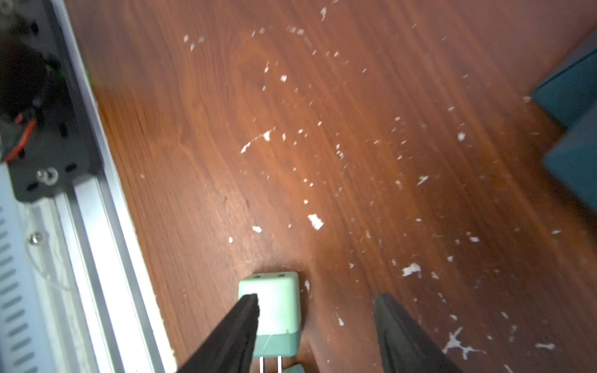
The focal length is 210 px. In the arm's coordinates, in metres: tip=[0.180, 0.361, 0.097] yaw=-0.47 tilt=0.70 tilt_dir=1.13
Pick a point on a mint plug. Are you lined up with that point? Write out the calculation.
Mint plug: at (277, 303)
Where the gripper would land, going straight down: (313, 278)
Gap right in the image ~ -0.025 m
Gap up in the image ~ -0.011 m
Image right, in the arm's axes = (cos(yaw), sin(yaw)) = (cos(-0.47), sin(-0.47)) = (0.892, -0.453)
Image up, in the arm's axes = (-sin(yaw), cos(yaw)) = (0.453, 0.892)
Move = gap right * image right + gap up * image up = -0.025 * (0.892, -0.453) + (-0.011) * (0.453, 0.892) = (-0.027, 0.002) m
Goal = tip + move = (0.180, 0.361) + (-0.027, 0.002) = (0.153, 0.363) m
Distance to move = sqrt((-0.027)**2 + 0.002**2) = 0.027 m
Lined up (within 0.02 m)? 0.027 >= 0.02, so no
